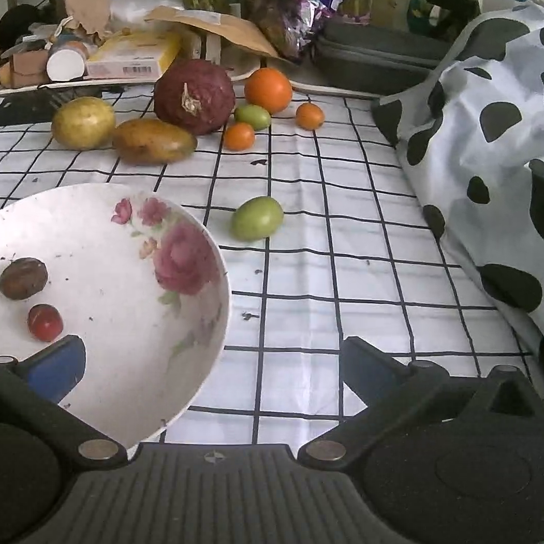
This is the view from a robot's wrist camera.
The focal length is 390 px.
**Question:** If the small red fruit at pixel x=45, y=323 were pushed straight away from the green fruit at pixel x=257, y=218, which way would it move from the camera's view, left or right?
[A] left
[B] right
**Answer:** [A]

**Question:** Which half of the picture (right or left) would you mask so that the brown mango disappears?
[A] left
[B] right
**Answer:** [A]

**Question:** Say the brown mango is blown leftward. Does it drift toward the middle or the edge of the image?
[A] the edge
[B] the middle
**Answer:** [A]

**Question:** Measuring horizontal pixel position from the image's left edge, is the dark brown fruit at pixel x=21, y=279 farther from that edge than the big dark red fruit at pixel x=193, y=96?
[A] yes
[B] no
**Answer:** [B]

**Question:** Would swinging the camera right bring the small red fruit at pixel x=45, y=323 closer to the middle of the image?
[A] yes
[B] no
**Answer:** [B]

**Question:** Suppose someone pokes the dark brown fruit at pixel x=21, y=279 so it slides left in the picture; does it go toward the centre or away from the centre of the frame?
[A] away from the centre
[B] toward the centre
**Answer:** [A]

